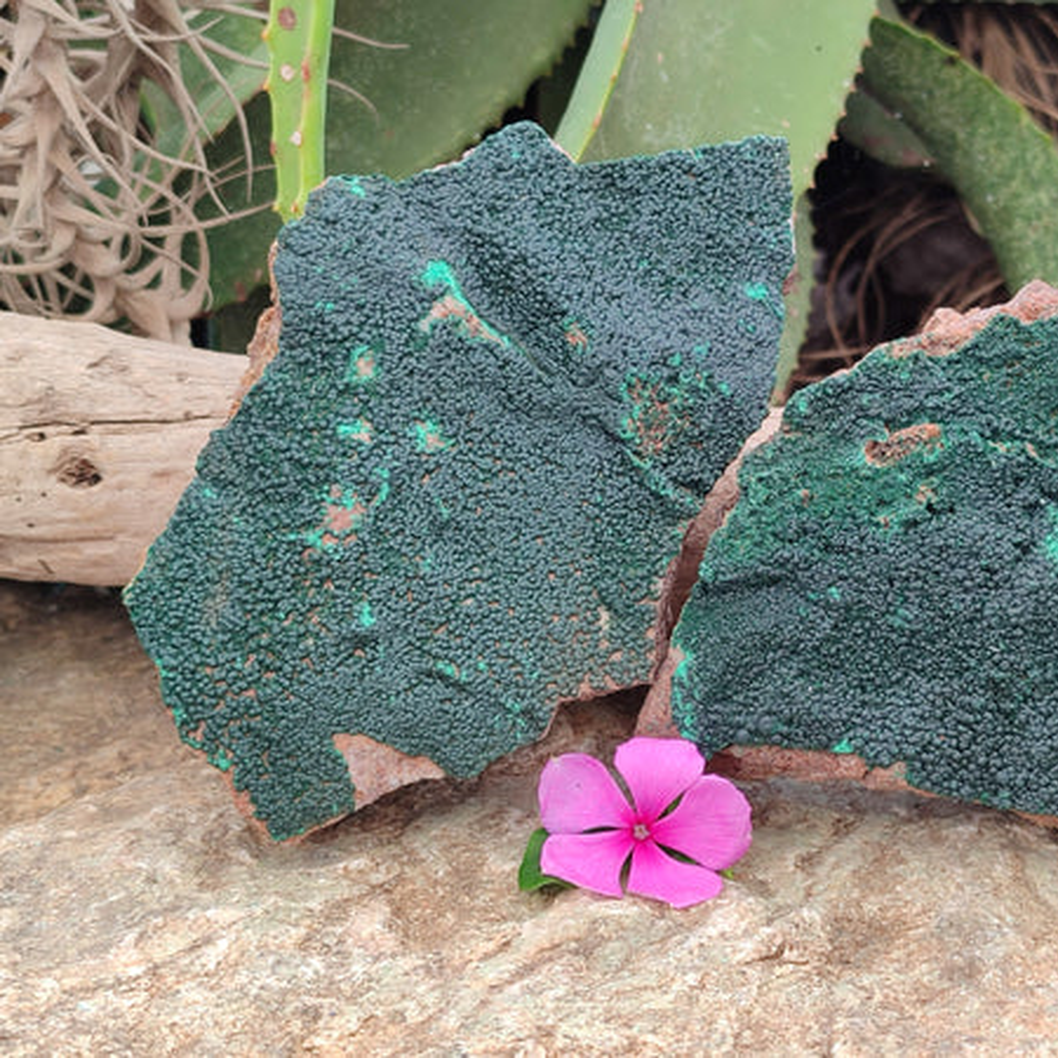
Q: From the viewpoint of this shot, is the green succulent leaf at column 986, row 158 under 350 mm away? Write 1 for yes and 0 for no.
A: 0
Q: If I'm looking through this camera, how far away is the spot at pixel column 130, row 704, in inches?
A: About 20.3 in
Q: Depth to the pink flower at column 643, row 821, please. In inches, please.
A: About 17.0 in
